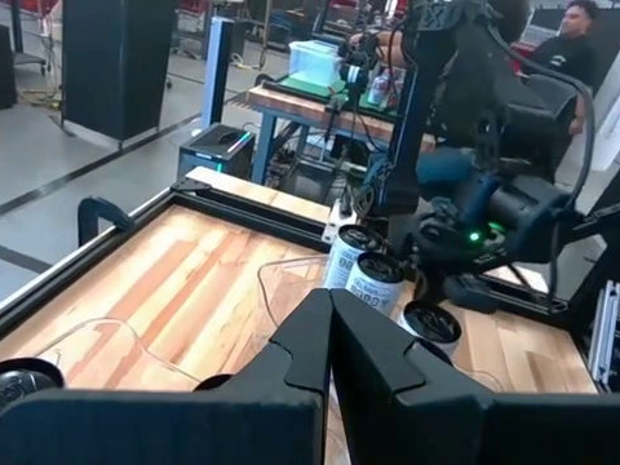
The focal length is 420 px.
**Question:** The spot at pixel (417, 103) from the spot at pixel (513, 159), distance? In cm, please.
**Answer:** 22.0 centimetres.

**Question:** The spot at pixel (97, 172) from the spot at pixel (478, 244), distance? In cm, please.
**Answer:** 263.1 centimetres.

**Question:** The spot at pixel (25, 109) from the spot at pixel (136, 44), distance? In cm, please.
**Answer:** 117.9 centimetres.

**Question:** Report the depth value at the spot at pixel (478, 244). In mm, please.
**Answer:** 472 millimetres.

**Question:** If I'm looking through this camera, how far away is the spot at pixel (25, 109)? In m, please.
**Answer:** 3.158 metres.

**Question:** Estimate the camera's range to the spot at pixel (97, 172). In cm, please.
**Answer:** 258.0 centimetres.

